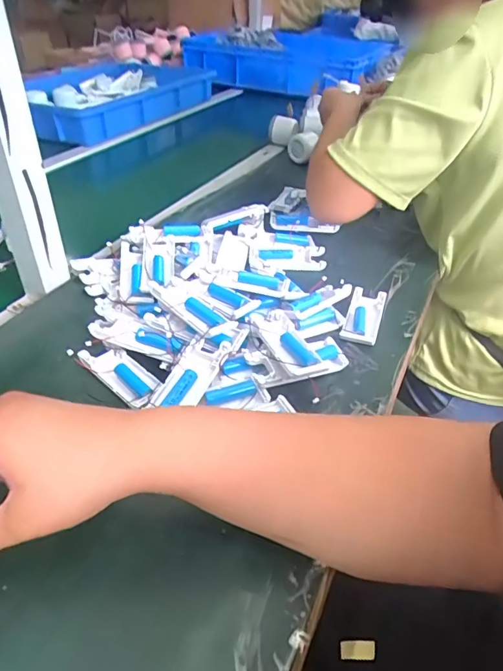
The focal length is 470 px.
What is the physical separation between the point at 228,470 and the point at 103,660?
0.450ft

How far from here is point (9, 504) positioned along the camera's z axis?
0.271m

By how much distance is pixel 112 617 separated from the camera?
30.6 centimetres

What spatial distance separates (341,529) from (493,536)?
3.83 inches

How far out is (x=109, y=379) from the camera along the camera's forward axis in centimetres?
46.5

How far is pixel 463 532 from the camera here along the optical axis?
311 mm

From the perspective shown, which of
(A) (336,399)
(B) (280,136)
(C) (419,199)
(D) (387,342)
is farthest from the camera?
(B) (280,136)

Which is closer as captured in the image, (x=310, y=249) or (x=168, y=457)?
(x=168, y=457)

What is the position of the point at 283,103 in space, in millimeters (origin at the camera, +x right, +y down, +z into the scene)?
(102, -739, 1503)

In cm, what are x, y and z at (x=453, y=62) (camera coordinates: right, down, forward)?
(19.8, -26.8, 46.3)

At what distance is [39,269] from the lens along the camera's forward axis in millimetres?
537

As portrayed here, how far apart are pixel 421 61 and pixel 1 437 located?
1.618 ft

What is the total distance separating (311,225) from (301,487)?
491 mm

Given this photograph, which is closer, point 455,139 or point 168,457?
point 168,457

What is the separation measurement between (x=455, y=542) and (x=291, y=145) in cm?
86.3

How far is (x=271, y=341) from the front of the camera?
0.478 metres

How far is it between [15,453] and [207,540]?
5.78 inches

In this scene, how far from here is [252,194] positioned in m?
0.906

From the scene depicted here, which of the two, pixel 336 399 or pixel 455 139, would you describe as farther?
pixel 455 139

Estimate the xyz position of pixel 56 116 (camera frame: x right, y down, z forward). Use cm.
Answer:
(-41.2, -46.4, 99.9)

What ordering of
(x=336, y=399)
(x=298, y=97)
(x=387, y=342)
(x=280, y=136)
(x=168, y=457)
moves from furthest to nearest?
(x=298, y=97), (x=280, y=136), (x=387, y=342), (x=336, y=399), (x=168, y=457)

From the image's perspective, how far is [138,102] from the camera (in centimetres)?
111.9

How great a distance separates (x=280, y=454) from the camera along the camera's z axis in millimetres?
310
